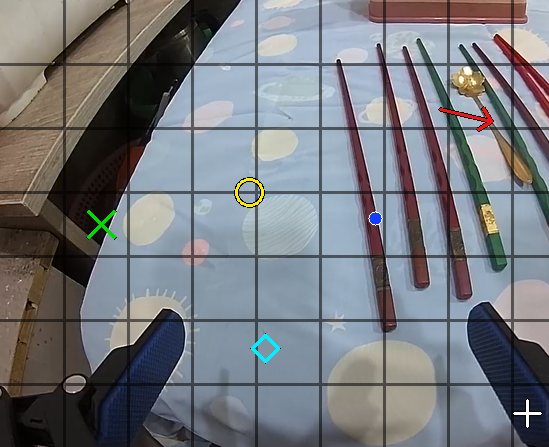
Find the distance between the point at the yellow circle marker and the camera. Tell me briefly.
I'd say 23.3 cm.
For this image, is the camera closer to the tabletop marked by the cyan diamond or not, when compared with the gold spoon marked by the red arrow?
yep
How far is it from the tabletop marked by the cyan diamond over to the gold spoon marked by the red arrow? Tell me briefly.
Best guess: 21.4 cm.
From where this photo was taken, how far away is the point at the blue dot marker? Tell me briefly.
It's 19.3 cm away.
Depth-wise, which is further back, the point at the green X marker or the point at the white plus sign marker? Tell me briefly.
The point at the green X marker is the farther one.
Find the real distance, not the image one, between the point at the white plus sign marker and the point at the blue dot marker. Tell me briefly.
Around 14.4 cm, point to point.
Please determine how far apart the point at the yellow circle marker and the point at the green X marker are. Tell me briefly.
About 42.5 cm, straight-line.
